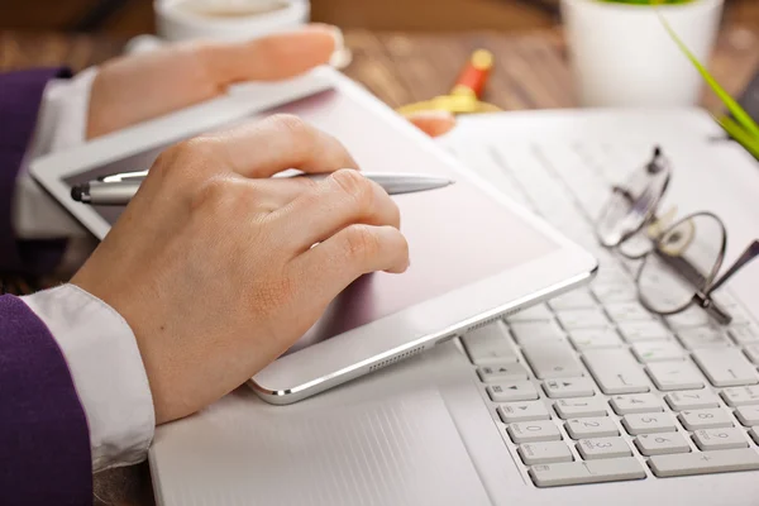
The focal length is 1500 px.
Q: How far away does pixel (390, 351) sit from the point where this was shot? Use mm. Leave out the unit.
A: 499
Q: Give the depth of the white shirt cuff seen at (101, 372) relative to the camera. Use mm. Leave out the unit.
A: 480
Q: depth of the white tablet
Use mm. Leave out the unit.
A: 549
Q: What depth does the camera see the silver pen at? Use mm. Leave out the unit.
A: 553
